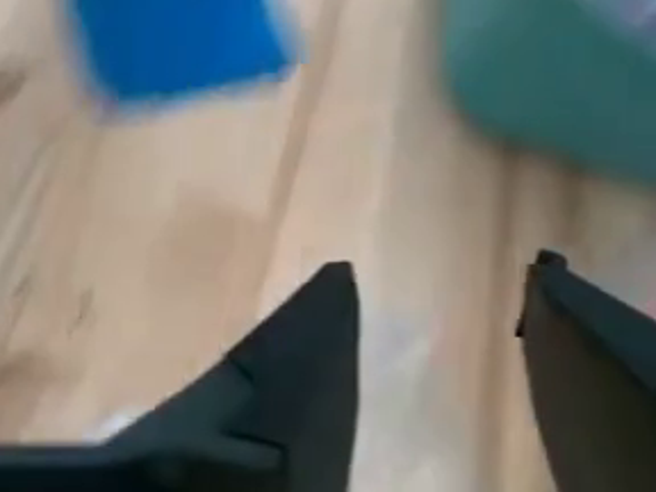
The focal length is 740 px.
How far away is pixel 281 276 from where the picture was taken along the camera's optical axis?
318 mm

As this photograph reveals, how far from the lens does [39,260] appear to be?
28.0 cm

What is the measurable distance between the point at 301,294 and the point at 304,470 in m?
0.03

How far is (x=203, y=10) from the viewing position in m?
0.17

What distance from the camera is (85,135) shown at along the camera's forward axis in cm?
31.0

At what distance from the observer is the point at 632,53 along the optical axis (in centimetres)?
31.5

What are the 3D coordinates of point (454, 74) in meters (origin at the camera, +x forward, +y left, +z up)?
(0.389, -0.069, 0.093)

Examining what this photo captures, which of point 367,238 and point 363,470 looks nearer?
point 363,470

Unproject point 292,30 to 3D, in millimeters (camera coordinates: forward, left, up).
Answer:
(377, 18, 112)

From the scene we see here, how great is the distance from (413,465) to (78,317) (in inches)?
5.68

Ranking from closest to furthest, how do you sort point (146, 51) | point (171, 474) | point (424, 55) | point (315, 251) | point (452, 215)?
1. point (171, 474)
2. point (146, 51)
3. point (315, 251)
4. point (452, 215)
5. point (424, 55)

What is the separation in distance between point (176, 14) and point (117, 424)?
0.16 metres

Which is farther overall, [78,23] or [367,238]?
[367,238]

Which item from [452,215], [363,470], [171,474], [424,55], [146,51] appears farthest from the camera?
[424,55]

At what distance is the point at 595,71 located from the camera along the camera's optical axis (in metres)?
0.33

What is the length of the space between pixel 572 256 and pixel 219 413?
1.174 ft

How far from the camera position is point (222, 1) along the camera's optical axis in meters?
0.17

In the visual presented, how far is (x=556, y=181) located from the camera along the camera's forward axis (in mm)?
413

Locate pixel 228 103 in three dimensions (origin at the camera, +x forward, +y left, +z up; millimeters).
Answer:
(343, 46, 67)

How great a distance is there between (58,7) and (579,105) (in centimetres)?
25.1

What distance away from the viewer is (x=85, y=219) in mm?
293

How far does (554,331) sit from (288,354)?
3.5 centimetres

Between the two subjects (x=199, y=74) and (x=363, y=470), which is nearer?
(x=199, y=74)
